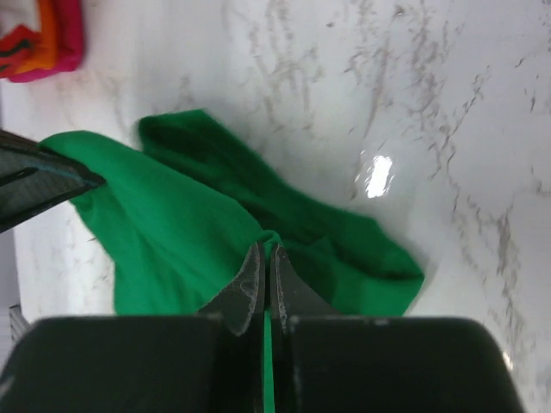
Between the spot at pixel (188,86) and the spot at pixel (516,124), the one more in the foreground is the spot at pixel (516,124).
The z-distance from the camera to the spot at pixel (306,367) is 3.1 cm.
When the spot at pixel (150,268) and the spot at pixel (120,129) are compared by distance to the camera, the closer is the spot at pixel (150,268).
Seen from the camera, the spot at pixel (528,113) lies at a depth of 13.9 cm.
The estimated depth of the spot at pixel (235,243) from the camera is 15.9 cm.
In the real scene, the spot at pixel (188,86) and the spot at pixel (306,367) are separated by 26.2 cm, point to point.
